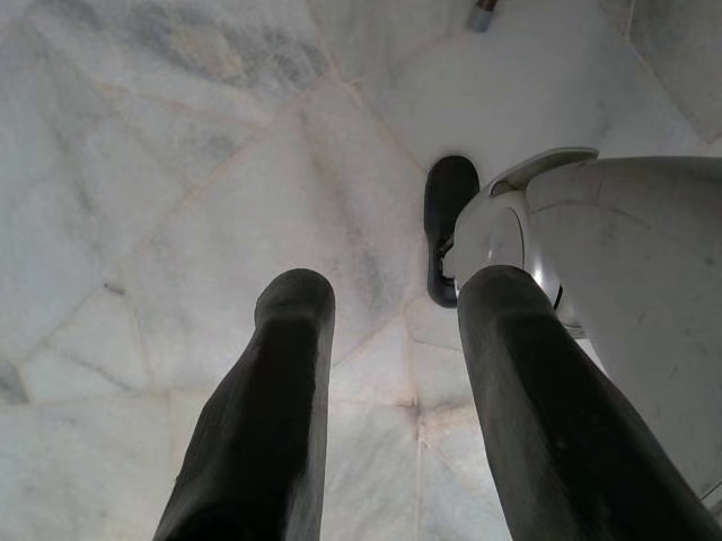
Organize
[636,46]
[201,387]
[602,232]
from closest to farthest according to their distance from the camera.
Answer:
1. [602,232]
2. [636,46]
3. [201,387]

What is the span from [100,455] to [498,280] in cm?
76.9

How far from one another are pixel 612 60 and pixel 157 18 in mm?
568

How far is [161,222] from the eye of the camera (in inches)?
24.09

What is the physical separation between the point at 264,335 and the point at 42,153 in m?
0.69

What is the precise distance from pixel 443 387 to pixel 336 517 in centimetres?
25.6

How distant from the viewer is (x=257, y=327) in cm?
8.0

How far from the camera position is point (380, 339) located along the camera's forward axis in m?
0.62

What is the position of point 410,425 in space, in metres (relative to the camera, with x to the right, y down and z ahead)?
(0.064, 0.219, 0.640)

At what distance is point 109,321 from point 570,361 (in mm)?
694

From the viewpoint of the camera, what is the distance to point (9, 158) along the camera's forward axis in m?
0.61

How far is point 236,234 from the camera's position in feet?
2.00

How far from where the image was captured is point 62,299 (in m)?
0.64

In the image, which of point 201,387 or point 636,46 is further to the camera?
point 201,387

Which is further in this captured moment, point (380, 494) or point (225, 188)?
point (380, 494)

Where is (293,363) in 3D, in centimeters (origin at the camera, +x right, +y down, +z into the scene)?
(-1.0, 1.4, 6.8)

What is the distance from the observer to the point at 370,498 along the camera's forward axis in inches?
26.02

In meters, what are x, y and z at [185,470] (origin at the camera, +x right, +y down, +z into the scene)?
(-0.026, 0.029, 0.065)

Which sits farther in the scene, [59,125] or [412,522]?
[412,522]

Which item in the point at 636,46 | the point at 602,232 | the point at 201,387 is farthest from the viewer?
the point at 201,387

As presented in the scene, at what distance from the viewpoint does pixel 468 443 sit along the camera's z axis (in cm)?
63.5

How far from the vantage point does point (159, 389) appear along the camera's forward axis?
2.139 ft

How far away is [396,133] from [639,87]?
0.999ft
